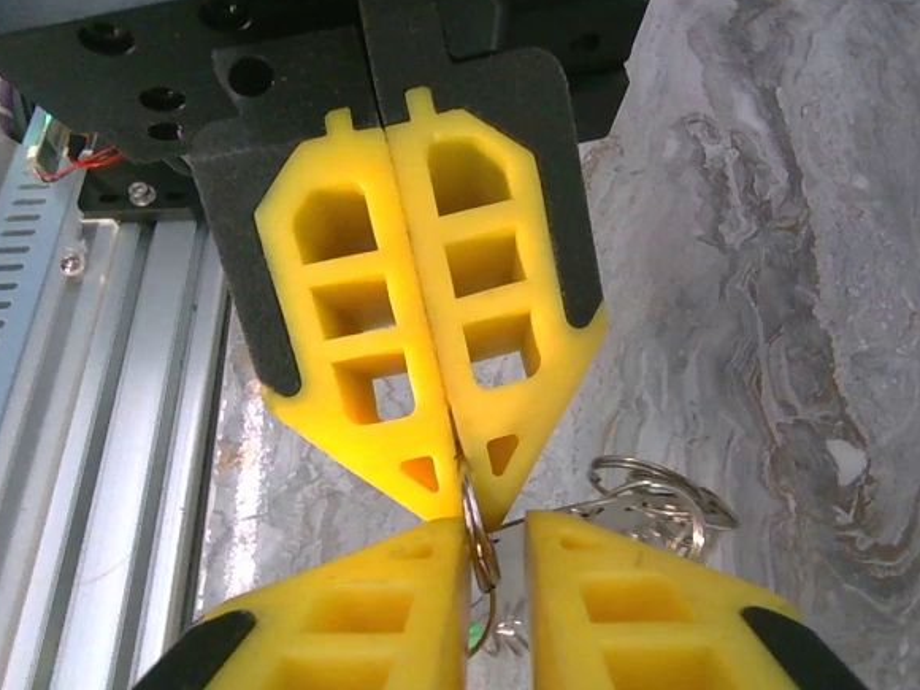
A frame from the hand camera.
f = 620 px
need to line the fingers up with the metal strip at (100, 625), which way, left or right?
Left.

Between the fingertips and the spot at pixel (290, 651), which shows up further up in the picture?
The fingertips.

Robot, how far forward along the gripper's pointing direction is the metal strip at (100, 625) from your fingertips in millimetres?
About 98 mm.

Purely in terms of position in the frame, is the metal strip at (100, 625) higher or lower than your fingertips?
Lower.

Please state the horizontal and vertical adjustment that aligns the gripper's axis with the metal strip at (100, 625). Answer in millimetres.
157 mm to the left / 146 mm down.

